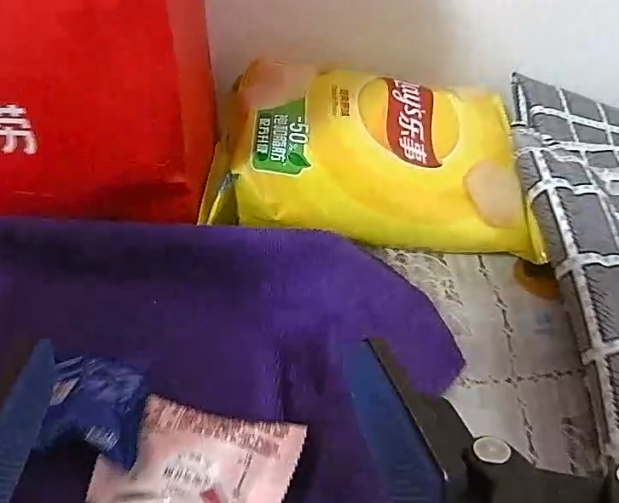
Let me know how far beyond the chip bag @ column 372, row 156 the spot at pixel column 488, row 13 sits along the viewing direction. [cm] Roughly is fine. about 4 centimeters
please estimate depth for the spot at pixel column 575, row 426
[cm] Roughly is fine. about 23 centimeters
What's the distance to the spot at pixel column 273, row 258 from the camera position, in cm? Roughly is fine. about 23 centimeters
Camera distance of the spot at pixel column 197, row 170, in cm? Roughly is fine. about 24 centimeters
